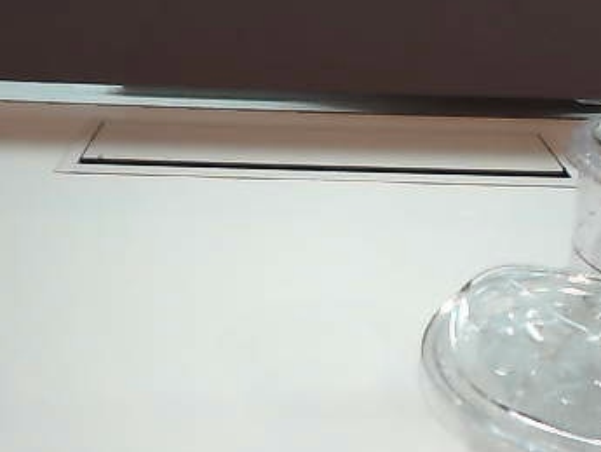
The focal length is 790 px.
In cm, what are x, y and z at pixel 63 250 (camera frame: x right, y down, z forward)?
(-14.4, 1.5, 48.1)

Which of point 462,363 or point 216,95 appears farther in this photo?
point 216,95

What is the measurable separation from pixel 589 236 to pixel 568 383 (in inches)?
5.32

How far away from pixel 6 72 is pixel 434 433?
1.728 ft

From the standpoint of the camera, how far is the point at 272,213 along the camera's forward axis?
0.534 metres

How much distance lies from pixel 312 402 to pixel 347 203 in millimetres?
217

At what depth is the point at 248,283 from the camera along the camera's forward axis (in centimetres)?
45.1

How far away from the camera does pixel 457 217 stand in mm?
535

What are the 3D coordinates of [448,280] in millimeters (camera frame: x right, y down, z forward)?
(87, 32, 461)

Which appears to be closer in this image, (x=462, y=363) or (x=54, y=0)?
(x=462, y=363)

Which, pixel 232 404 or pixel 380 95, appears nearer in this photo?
pixel 232 404

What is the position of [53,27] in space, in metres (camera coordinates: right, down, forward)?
(-0.208, -0.167, 0.681)

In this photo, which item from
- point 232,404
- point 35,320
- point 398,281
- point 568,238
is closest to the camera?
point 232,404

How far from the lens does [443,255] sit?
0.486 m

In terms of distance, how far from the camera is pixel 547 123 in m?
0.710

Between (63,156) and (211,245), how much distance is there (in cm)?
18.7

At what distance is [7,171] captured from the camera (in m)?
0.582

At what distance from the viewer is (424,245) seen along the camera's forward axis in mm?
498

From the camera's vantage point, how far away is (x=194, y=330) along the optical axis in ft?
1.337

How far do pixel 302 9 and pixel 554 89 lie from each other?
23.2 cm

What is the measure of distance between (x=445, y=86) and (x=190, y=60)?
22.3cm

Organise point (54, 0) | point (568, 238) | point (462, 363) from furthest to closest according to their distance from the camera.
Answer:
1. point (54, 0)
2. point (568, 238)
3. point (462, 363)

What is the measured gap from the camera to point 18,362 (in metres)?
0.381
